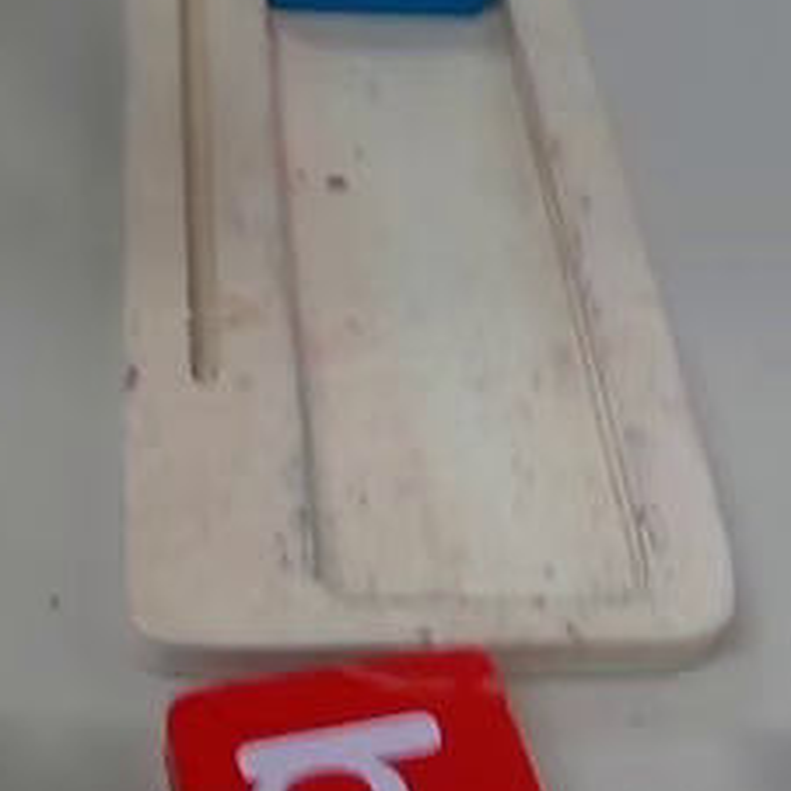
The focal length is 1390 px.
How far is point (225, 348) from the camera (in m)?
0.149
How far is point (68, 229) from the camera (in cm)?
16.1
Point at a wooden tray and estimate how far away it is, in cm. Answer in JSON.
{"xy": [407, 414], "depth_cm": 14.5}
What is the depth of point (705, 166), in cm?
17.1
